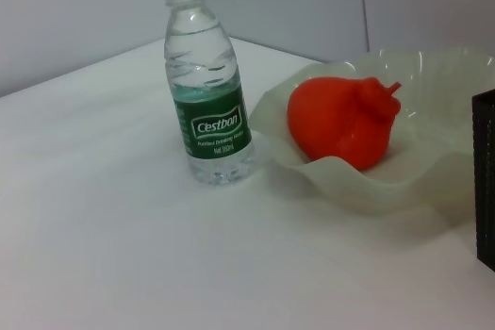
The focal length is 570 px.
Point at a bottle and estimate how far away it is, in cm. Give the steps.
Location: (203, 71)
Edge pixels: (170, 86), (237, 71)
Apparent span = √((237 - 170)² + (86 - 71)²) = 69 px
Physical span ≈ 5.6 cm
Depth = focal length · physical span / apparent span = 570 · 5.6 / 69 = 46.3 cm
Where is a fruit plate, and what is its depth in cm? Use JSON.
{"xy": [439, 107], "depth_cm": 50.1}
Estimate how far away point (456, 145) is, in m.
0.464
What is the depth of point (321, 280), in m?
0.363
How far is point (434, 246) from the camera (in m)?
0.370
